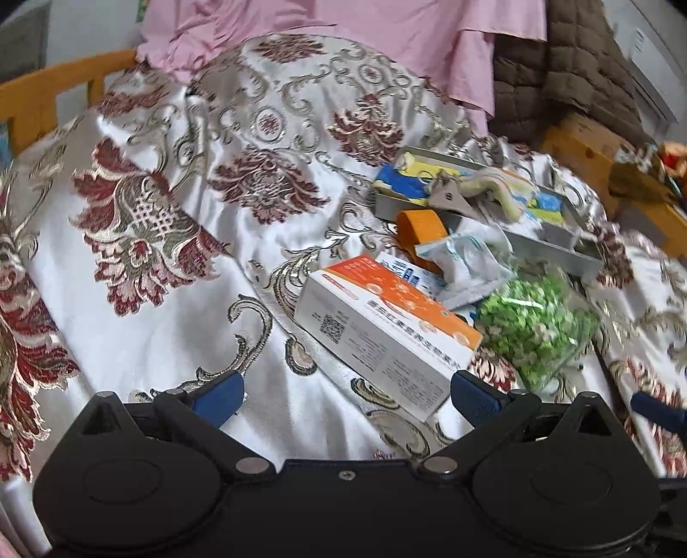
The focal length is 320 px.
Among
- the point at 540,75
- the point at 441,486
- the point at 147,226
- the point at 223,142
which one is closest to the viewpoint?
the point at 441,486

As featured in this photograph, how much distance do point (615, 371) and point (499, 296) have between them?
7.03 inches

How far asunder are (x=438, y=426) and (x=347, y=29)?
927mm

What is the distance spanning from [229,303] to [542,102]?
0.915 m

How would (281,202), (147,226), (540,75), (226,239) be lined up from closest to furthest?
(147,226) < (226,239) < (281,202) < (540,75)

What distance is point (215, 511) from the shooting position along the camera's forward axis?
4.5cm

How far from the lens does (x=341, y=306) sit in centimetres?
22.1

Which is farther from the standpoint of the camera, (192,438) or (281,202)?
(281,202)

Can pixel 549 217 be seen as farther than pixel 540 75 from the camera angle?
No

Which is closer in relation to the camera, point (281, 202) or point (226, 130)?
point (281, 202)

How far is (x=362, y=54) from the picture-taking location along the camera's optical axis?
2.037 feet

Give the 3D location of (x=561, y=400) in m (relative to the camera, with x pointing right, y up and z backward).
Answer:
(0.206, -0.100, -0.247)

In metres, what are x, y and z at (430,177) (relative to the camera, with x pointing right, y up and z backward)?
(0.156, 0.224, -0.562)

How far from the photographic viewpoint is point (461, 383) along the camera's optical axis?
0.125 meters

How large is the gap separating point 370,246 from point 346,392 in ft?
0.639

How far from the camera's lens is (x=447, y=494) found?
0.052m

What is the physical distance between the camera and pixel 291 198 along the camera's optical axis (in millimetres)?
385

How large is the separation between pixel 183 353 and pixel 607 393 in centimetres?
40.3

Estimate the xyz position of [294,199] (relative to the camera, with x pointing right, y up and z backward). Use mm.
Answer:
(-67, 120, -387)

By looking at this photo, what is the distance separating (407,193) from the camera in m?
0.487

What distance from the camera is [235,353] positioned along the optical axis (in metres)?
0.183

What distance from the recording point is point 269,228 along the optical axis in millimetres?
332

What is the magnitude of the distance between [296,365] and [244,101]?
529 mm
